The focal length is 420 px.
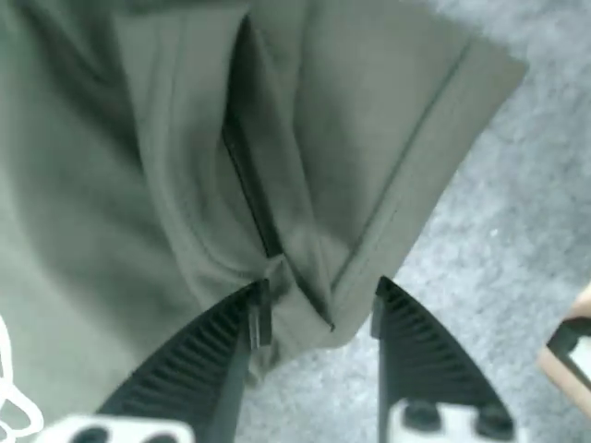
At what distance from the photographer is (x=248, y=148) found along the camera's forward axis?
118 millimetres

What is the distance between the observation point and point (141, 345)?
0.137 m

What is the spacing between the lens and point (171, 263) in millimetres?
132

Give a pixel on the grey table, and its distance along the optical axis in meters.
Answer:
[517,232], 0.140 meters

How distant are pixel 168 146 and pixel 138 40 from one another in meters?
0.027

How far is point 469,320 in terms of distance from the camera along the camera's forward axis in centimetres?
15.7

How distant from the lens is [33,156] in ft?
0.367

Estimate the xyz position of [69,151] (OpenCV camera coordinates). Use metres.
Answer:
(-0.061, -0.019, 0.114)

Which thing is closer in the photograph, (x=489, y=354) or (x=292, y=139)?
(x=292, y=139)

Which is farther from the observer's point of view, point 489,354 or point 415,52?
point 489,354

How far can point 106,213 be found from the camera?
124mm

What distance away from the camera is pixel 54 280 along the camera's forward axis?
0.126m

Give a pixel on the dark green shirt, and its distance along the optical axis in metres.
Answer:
[139, 185], 0.122 metres

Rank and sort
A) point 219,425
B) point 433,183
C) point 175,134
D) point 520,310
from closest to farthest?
point 219,425, point 175,134, point 433,183, point 520,310

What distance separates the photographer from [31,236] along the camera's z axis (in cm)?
11.9

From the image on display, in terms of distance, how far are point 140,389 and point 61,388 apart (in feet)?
0.298

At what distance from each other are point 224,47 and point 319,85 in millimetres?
30

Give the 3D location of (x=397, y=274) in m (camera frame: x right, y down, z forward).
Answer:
(0.037, 0.019, 0.147)

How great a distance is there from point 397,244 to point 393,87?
50 mm
